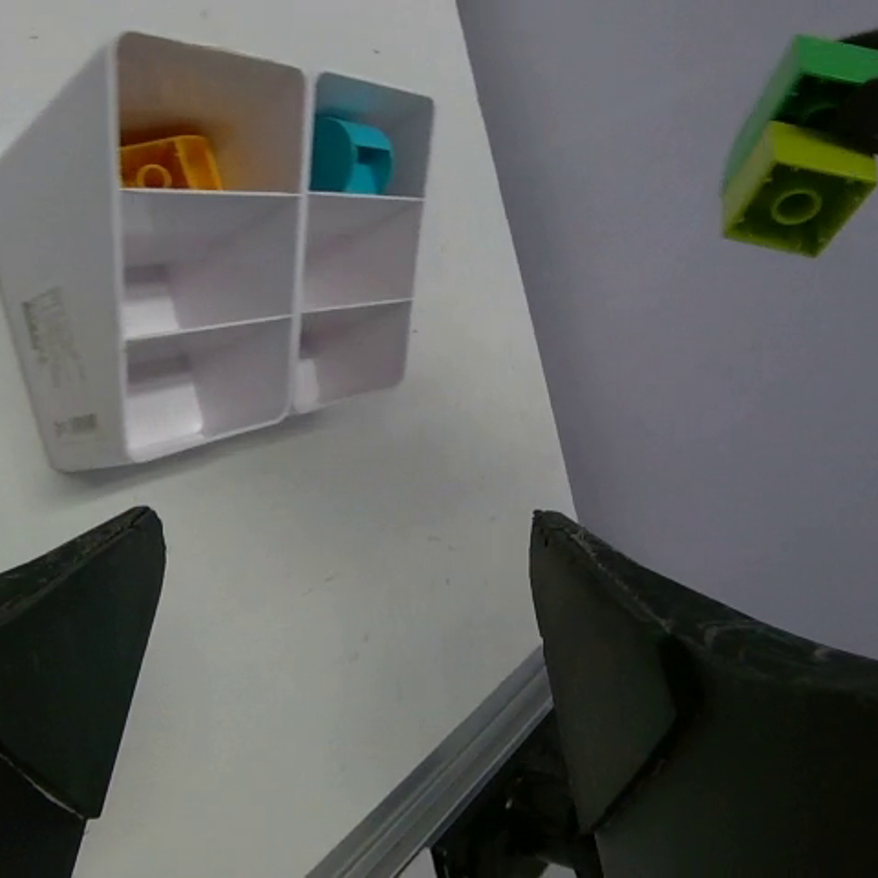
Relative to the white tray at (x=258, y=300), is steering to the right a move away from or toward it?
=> away from
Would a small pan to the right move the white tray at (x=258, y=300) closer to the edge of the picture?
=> yes
